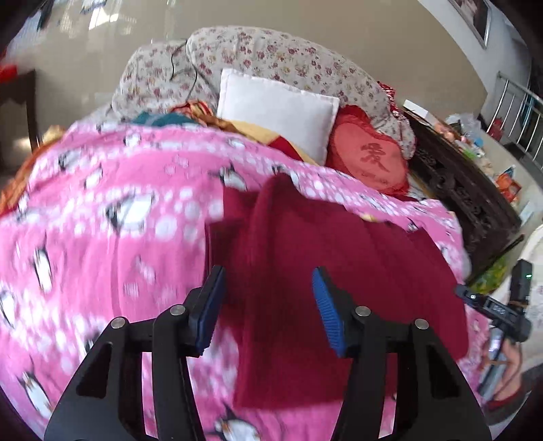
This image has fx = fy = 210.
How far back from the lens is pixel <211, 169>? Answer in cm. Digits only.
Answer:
23.1
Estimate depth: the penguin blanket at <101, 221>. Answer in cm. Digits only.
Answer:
14.9
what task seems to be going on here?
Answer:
probably folding or straightening dark red fabric
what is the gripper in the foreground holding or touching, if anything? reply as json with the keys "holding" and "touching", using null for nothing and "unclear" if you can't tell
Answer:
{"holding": null, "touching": "unclear"}
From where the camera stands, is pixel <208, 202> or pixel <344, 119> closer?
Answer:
pixel <208, 202>
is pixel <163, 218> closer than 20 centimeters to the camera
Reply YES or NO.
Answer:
YES.
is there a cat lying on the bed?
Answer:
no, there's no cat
